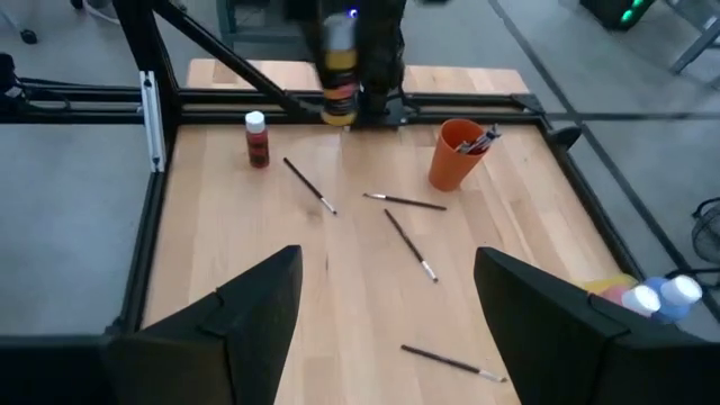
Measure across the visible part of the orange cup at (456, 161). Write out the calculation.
Real span ~ 11.9 cm
Edge pixels: (449, 190), (468, 120)
Span in the image = sqrt((468 - 449)**2 + (190 - 120)**2) = 73 px
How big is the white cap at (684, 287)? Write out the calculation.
Real span ~ 3.6 cm
Edge pixels: (670, 302), (693, 279)
Span in the image = sqrt((693 - 670)**2 + (302 - 279)**2) = 33 px
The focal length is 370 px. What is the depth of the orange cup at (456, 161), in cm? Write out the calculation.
Depth = focal length * real span / span in the image = 370 * 11.9 / 73 = 60.3 cm
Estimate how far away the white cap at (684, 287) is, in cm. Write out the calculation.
Depth = focal length * real span / span in the image = 370 * 3.6 / 33 = 40.4 cm
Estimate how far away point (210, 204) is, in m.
0.56
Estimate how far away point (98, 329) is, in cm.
118.5
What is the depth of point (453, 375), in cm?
46.6
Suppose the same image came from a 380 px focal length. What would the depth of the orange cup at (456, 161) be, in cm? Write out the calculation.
Depth = focal length * real span / span in the image = 380 * 11.9 / 73 = 61.9 cm
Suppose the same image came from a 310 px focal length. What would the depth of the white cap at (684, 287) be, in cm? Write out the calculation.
Depth = focal length * real span / span in the image = 310 * 3.6 / 33 = 33.8 cm
